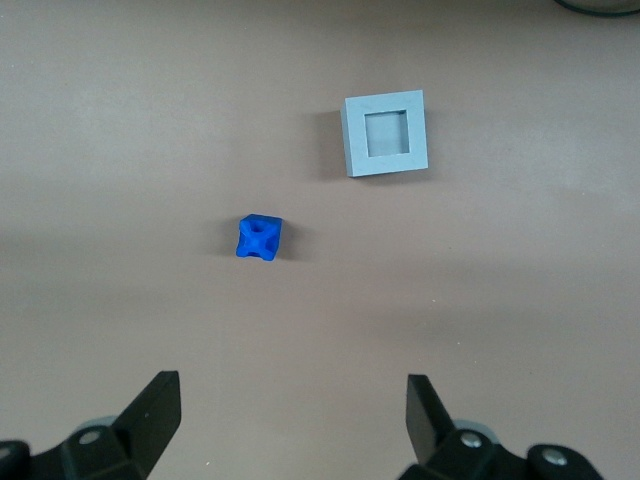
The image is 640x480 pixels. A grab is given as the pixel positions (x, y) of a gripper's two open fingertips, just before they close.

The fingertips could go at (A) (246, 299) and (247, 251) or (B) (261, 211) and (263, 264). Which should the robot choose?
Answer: B

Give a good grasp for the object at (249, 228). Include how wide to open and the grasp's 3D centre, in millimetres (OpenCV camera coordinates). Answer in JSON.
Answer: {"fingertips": [[233, 234], [287, 241]], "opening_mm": 69, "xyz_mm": [-81, -3, 489]}

